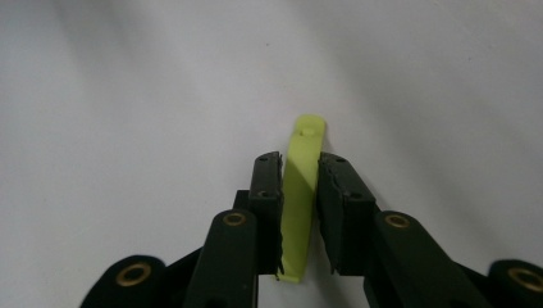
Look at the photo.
- Estimate the true distance between the yellow-green strip at (302, 193) and pixel (395, 36). Roughly is fine.
- My estimate is 0.09 metres.
- Checking: how far is the yellow-green strip at (302, 193) from my camera right now? Roughly is fine.
- It's 0.09 metres away.
- Guess how far pixel (26, 227) is from the lens. Roughly is fine.
- Estimated at 0.12 metres.
- So how far away from us is pixel (233, 103) in this picture? Roughly is fine.
- Roughly 0.13 metres.
- Which one is less deep in the scene, pixel (395, 36) or pixel (474, 230)?
- Pixel (474, 230) is in front.
- i need the depth for pixel (460, 212)
Roughly is fine.
- The depth is 0.11 metres.
- Between pixel (26, 227) and pixel (377, 250), what's the distance? Roughly is fine.
- roughly 0.15 metres
- If I'm looking through this camera, how far away is pixel (377, 250)? Roughly is fine.
- I'd say 0.06 metres.
